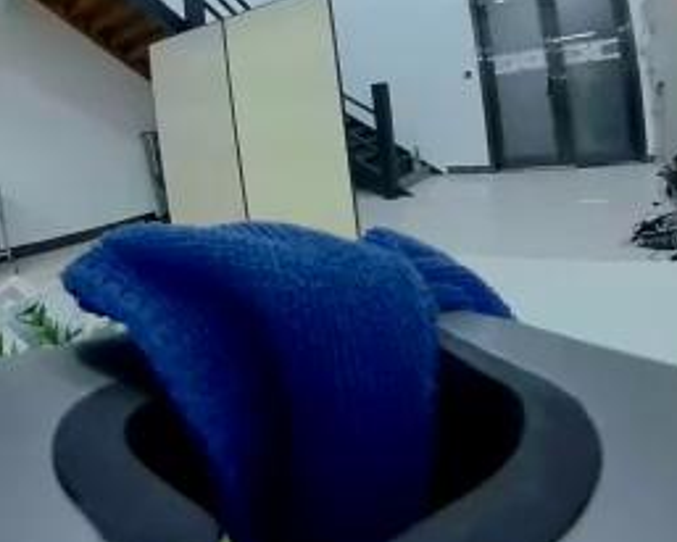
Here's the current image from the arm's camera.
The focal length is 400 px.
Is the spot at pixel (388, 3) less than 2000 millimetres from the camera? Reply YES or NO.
NO
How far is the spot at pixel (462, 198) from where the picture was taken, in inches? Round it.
The depth is 153 inches.
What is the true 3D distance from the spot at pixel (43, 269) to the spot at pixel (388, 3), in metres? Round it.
4.96 metres or so.
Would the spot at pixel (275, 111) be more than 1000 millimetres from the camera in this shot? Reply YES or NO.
YES
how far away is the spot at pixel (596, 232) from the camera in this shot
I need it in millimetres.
It's about 2494 millimetres away.
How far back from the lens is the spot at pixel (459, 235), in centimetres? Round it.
295 centimetres.
